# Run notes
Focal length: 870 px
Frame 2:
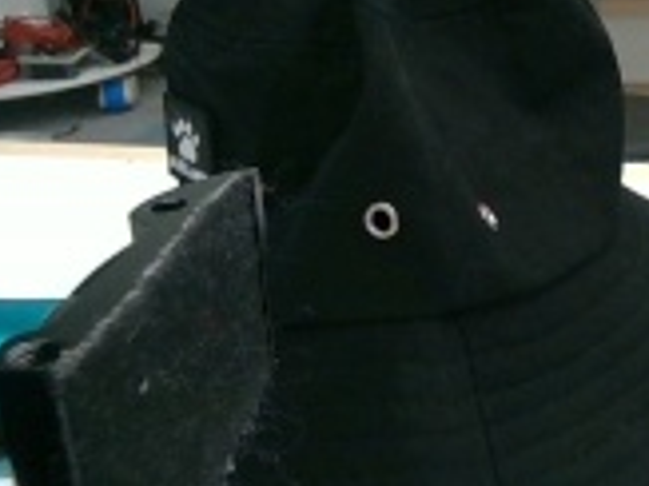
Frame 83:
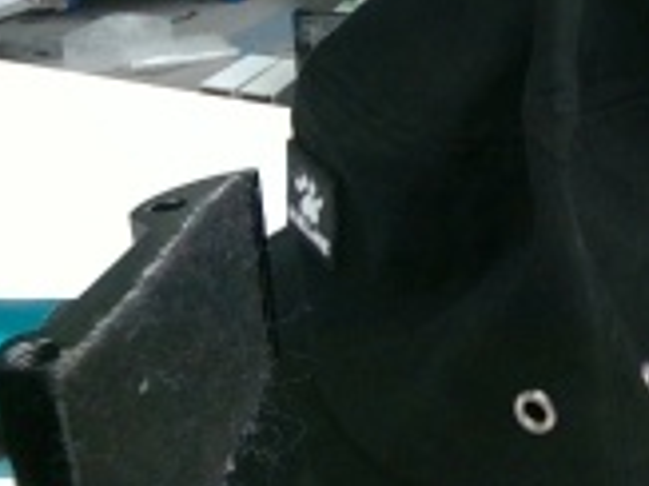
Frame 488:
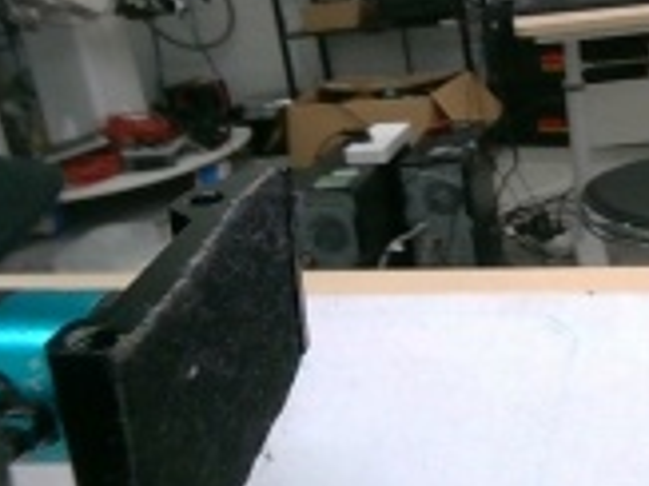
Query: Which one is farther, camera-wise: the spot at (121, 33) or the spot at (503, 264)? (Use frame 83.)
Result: the spot at (121, 33)
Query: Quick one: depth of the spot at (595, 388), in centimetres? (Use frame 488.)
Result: 37.0 centimetres
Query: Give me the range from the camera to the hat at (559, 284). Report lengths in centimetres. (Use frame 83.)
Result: 16.3 centimetres
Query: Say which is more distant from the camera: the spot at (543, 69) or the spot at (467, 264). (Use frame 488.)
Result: the spot at (543, 69)
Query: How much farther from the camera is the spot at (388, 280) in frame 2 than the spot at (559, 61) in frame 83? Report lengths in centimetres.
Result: 3.6 centimetres
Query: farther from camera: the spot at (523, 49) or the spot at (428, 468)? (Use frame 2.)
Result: the spot at (523, 49)
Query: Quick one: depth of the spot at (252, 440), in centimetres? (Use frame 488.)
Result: 9.4 centimetres
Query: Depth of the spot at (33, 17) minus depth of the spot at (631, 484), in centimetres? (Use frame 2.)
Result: 290.3 centimetres
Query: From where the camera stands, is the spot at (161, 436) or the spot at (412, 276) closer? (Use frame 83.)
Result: the spot at (161, 436)
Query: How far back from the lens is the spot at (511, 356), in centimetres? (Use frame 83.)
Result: 16.8 centimetres
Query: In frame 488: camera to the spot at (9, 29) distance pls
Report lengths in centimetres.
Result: 307.6 centimetres
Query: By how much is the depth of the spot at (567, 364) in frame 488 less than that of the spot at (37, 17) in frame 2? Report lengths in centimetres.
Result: 272.8 centimetres
